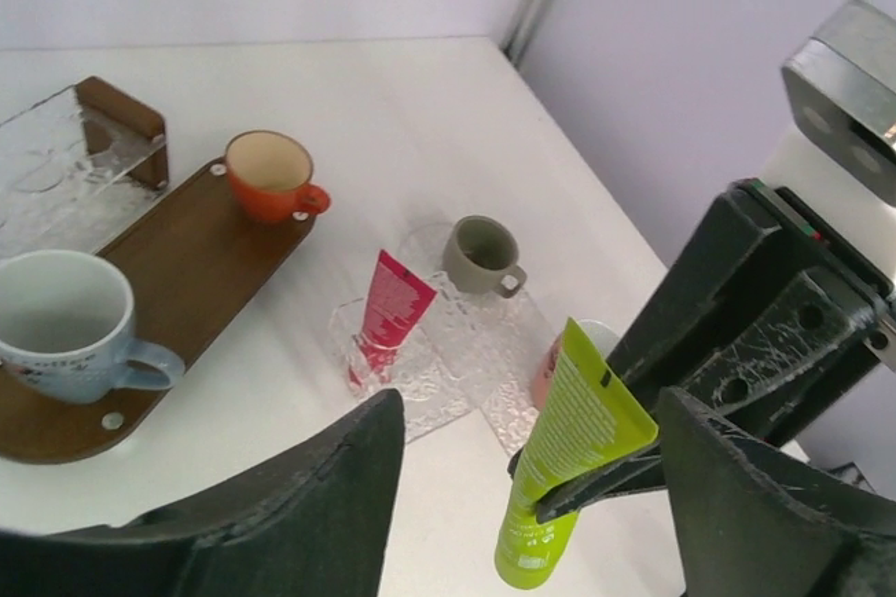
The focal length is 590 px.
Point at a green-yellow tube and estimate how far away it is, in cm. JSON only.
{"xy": [592, 427], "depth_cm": 18.0}
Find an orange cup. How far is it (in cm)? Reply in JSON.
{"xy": [270, 161], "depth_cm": 47.4}
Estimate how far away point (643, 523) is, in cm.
54.5
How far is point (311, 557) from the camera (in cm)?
8.7
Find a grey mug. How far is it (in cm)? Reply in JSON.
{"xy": [480, 257], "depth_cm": 59.0}
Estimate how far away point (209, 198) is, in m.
0.490
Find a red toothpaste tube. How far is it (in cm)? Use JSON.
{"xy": [399, 301], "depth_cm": 39.9}
